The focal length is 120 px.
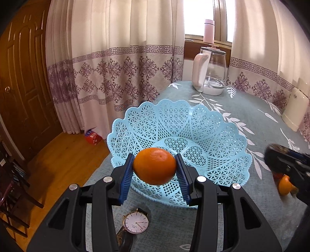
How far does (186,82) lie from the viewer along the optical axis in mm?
527

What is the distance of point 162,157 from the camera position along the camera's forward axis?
0.10 meters

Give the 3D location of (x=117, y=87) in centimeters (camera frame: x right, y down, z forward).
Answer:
(-24.0, -26.6, 74.1)

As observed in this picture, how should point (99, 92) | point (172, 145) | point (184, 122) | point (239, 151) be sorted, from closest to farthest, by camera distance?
point (239, 151) → point (172, 145) → point (184, 122) → point (99, 92)

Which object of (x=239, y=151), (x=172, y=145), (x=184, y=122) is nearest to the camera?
(x=239, y=151)

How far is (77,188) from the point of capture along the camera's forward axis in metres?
0.06

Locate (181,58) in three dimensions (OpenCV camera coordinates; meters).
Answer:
(0.161, -0.393, 0.590)

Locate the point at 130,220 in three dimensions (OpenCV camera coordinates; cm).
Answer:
(-2.8, 11.0, 10.7)

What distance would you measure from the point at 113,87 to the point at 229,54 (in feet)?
2.46

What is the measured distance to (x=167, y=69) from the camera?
24.18 inches

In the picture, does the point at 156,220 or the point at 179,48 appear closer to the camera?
the point at 156,220

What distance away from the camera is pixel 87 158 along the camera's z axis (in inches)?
40.96

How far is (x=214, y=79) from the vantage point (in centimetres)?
44.7

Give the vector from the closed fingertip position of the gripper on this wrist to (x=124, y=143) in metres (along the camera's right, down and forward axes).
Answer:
(-0.042, -0.011, 0.035)

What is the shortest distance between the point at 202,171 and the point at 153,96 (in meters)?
0.63

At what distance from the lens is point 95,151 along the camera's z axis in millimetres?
1121

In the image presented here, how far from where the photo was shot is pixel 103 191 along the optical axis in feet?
0.21

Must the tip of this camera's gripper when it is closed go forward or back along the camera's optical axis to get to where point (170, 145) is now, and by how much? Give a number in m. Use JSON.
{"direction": "forward", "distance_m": 0.087}

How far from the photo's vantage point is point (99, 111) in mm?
1050

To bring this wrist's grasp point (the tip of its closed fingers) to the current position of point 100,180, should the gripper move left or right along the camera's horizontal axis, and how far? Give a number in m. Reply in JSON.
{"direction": "left", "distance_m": 0.037}

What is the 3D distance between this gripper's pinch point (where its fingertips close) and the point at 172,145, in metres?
0.09

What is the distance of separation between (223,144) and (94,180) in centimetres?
23.6

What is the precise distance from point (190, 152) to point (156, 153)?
0.12m

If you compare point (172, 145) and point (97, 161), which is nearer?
point (172, 145)

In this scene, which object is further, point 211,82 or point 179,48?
point 179,48

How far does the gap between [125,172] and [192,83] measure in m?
0.42

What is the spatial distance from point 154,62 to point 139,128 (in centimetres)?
55.1
